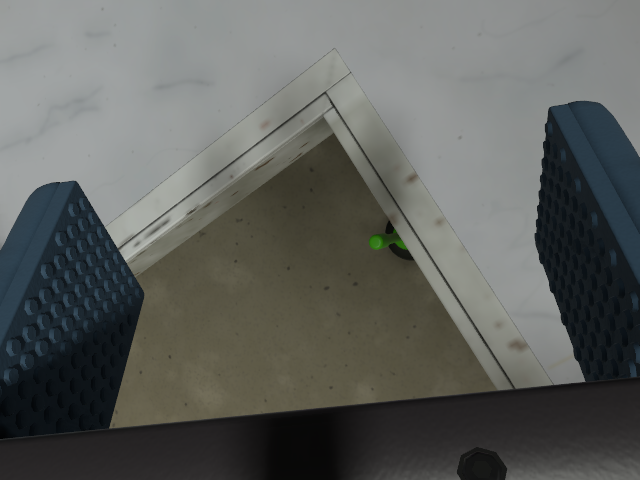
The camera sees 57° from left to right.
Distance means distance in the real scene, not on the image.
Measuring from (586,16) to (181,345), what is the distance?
1212 millimetres

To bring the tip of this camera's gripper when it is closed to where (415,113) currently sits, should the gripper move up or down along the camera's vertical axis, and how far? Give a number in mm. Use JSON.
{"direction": "up", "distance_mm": 92}

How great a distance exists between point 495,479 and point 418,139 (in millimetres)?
417

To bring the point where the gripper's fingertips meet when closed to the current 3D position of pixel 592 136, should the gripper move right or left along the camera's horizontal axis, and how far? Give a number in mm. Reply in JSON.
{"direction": "right", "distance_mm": 47}

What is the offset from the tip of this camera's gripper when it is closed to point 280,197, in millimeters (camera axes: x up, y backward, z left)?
(89, -1203, 88)

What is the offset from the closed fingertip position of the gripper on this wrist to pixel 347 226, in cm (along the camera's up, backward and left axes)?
(2.3, -115.8, -6.0)

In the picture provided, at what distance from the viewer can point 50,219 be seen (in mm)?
115

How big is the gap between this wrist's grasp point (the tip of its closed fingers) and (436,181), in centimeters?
33.9

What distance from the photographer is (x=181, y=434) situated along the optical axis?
2.70 inches

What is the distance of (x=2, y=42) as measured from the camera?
0.580 metres

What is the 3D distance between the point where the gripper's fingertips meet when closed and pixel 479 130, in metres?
0.344

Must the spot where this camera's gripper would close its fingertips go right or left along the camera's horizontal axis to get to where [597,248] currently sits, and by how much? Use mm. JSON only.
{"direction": "right", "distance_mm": 44}

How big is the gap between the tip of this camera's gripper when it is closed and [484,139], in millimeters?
343

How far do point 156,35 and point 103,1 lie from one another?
6.6 cm

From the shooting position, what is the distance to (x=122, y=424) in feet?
4.910

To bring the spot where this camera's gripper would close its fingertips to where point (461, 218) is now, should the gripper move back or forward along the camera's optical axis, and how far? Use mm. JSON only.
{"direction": "forward", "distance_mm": 320}

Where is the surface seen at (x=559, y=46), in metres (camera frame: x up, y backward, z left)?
(0.138, -0.425, -0.171)

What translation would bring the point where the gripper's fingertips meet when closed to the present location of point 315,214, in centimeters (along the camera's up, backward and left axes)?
(5.0, -117.9, 0.9)

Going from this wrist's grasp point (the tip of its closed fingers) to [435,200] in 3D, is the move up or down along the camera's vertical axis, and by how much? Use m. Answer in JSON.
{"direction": "up", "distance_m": 0.024}

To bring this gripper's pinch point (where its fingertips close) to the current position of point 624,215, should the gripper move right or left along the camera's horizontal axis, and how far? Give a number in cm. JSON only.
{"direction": "right", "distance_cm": 4.6}
